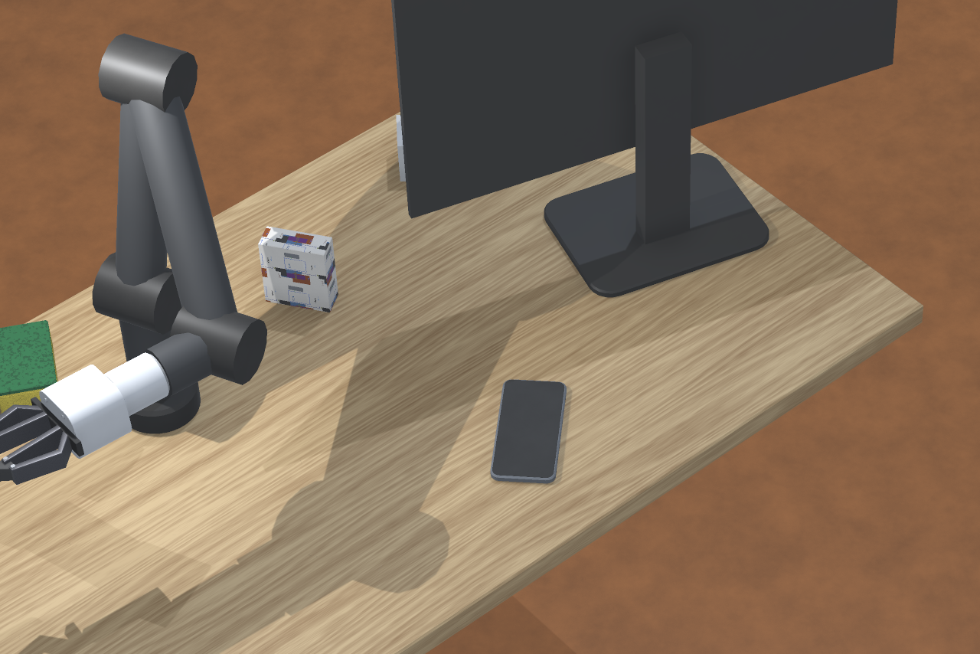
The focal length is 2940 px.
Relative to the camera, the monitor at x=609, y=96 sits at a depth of 3.16 metres.
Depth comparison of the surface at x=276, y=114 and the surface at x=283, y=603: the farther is the surface at x=276, y=114.
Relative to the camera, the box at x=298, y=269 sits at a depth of 3.21 metres.
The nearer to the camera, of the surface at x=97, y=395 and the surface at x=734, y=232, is the surface at x=97, y=395.
